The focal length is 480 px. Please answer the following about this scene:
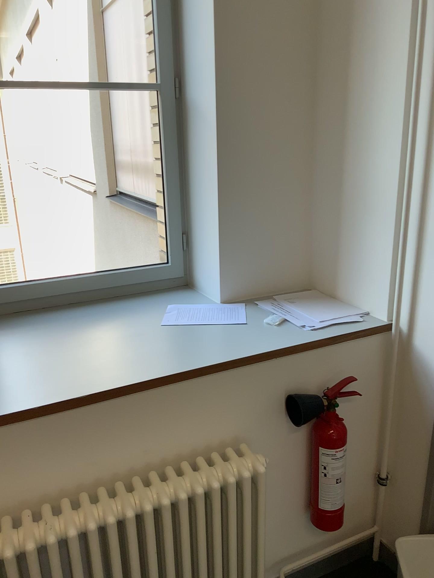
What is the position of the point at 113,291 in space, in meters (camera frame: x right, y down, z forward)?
(-0.42, 0.04, 1.96)

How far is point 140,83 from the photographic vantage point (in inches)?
72.6

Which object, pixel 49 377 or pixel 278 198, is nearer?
pixel 49 377

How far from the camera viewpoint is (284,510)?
1.65 m

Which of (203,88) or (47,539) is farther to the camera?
(203,88)

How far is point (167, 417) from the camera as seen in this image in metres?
1.35

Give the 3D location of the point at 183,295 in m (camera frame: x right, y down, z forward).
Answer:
(-0.14, 0.05, 1.97)

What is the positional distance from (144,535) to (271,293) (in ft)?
3.30

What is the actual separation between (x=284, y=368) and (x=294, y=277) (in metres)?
0.57

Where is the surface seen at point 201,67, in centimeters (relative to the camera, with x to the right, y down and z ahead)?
(-5, -76, 171)

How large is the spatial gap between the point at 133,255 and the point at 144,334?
2744 mm

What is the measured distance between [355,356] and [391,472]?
0.49 m

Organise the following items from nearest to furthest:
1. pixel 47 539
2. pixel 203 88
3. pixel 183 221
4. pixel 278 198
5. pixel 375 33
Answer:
pixel 47 539 → pixel 375 33 → pixel 203 88 → pixel 278 198 → pixel 183 221

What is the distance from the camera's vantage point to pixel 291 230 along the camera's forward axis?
1.92 meters

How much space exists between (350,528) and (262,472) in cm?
68

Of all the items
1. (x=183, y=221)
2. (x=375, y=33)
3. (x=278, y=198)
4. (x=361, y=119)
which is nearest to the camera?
(x=375, y=33)

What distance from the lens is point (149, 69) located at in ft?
6.77

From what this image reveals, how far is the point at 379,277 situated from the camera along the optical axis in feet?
5.31

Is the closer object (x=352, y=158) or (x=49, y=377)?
(x=49, y=377)

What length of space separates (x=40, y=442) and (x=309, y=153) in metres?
1.37

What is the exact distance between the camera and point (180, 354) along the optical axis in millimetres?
1403

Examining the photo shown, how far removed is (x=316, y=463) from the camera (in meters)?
1.53

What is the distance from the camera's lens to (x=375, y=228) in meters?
1.61
